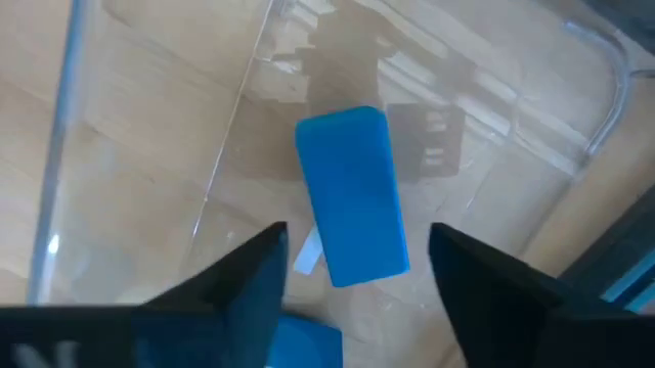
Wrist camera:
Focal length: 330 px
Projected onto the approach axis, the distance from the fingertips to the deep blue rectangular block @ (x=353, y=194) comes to 1.3 centimetres.
